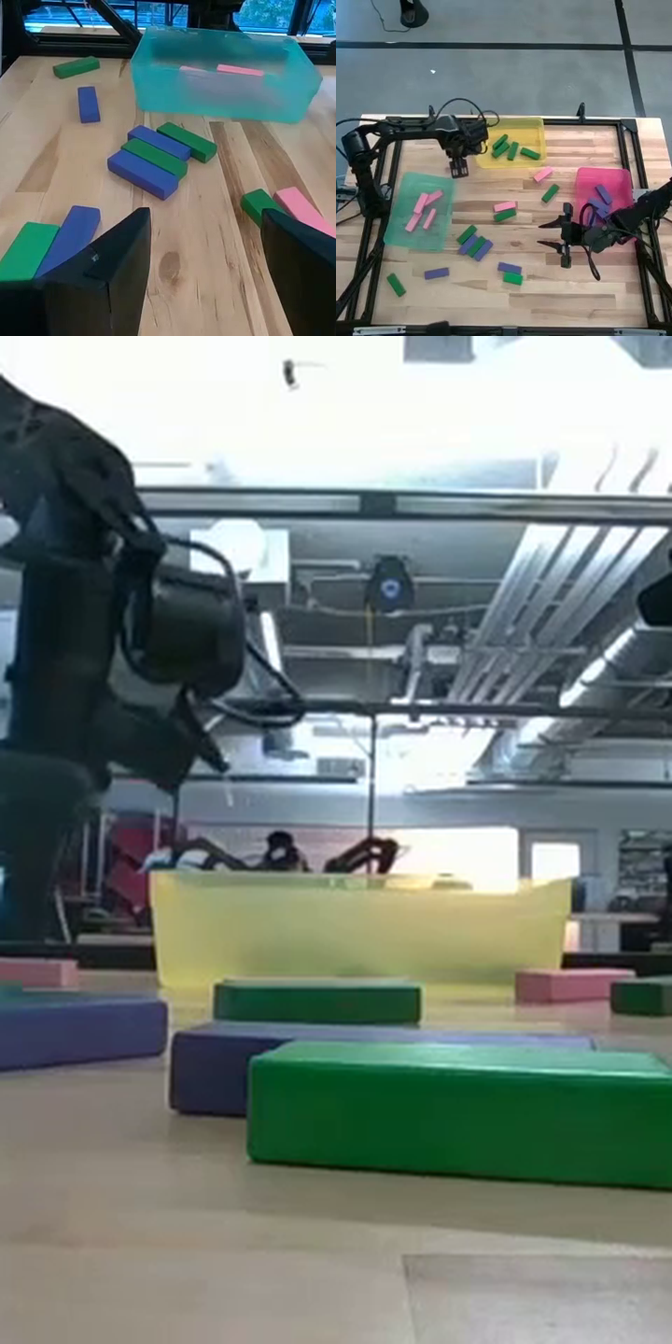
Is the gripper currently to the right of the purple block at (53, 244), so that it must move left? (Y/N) Y.
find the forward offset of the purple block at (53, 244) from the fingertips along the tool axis The purple block at (53, 244): 103 mm.
